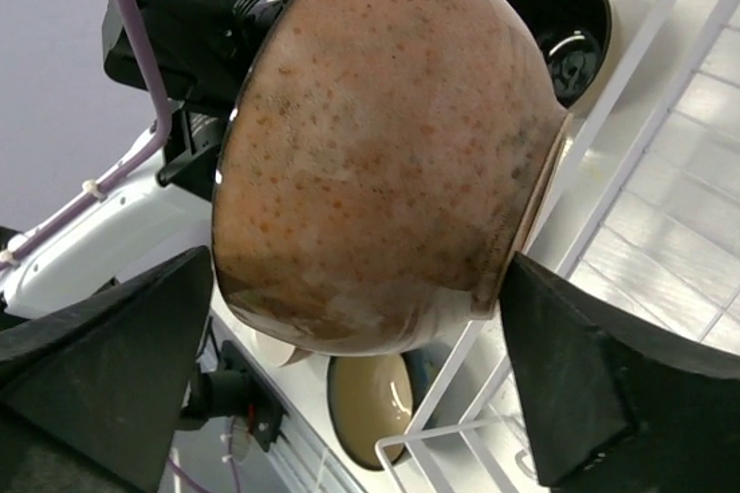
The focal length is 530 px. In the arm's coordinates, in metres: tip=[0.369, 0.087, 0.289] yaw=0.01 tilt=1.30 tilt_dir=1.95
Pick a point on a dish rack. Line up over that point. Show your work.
Dish rack: at (680, 244)
Going straight down, the gripper lands at: (722, 294)
Offset right in the image: about -0.022 m
Offset up in the image: about 0.032 m
Image right, in the arm's axes = (cos(yaw), sin(yaw)) = (cos(0.01), sin(0.01)) = (1.000, 0.010)
Image up, in the arm's axes = (-sin(yaw), cos(yaw)) = (-0.010, 1.000)
Move = offset right * image right + offset up * image up = -0.022 * (1.000, 0.010) + 0.032 * (-0.010, 1.000) = (-0.022, 0.032) m
New position = tip + move = (0.369, 0.087) + (-0.022, 0.032) = (0.347, 0.119) m
Distance to move = sqrt((-0.022)^2 + 0.032^2) = 0.039 m
Lined up already (within 0.02 m)? 0.039 >= 0.02, so no
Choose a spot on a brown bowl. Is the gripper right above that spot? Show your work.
Brown bowl: at (394, 142)
Going straight down, the gripper lands at: (722, 294)
Offset right in the image: about 0.039 m (measured parallel to the ground, though from here the point appears left of the landing spot)
Offset up in the image: about 0.020 m
Image right, in the arm's axes = (cos(yaw), sin(yaw)) = (cos(0.01), sin(0.01)) = (1.000, 0.010)
Image up, in the arm's axes = (-sin(yaw), cos(yaw)) = (-0.010, 1.000)
Move = offset right * image right + offset up * image up = 0.039 * (1.000, 0.010) + 0.020 * (-0.010, 1.000) = (0.039, 0.020) m
New position = tip + move = (0.369, 0.087) + (0.039, 0.020) = (0.408, 0.107) m
Distance to move = sqrt(0.039^2 + 0.020^2) = 0.044 m
Lined up (within 0.02 m)? 0.044 >= 0.02, so no
